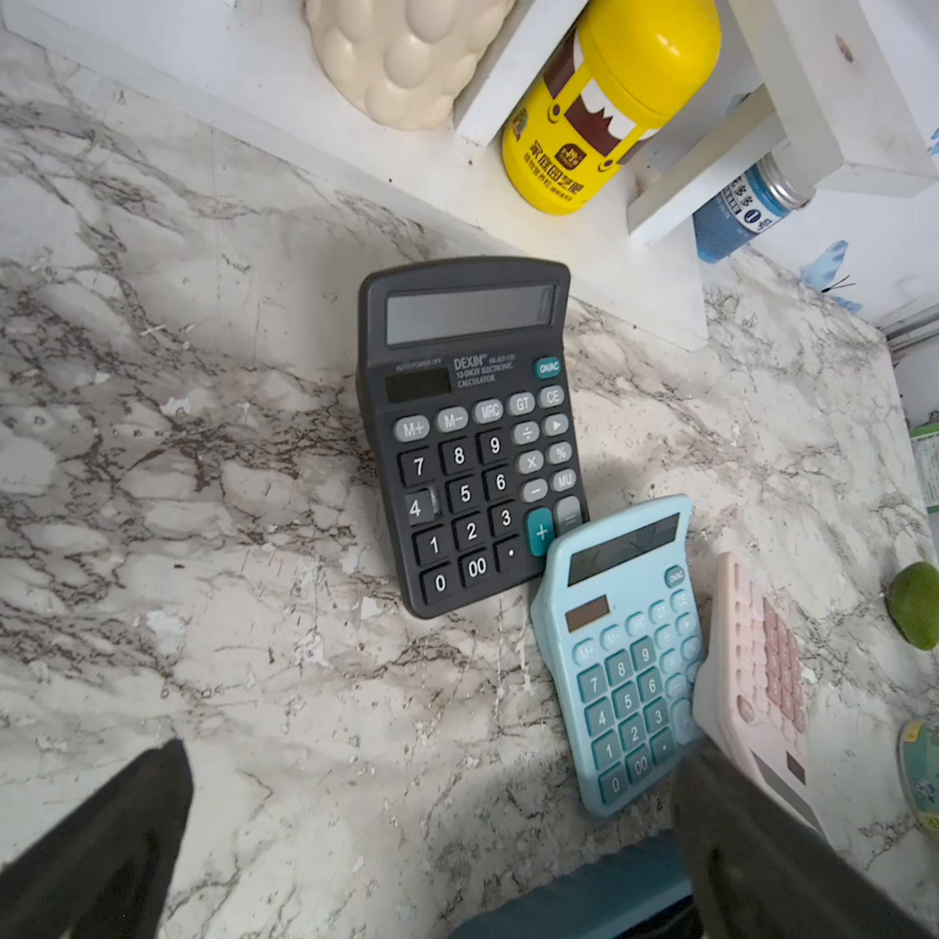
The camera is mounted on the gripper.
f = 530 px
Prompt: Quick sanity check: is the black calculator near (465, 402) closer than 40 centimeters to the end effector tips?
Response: yes

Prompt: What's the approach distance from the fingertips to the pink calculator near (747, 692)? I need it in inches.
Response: 6.2 inches

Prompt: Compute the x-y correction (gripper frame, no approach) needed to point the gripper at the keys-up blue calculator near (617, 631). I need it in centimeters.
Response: right: 10.5 centimeters, down: 11.5 centimeters

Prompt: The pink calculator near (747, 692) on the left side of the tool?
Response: no

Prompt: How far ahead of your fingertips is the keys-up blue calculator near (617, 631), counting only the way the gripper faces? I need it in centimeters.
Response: 16.3 centimeters

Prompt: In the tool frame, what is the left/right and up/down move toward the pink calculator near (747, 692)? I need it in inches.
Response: right: 7.3 inches, down: 6.1 inches

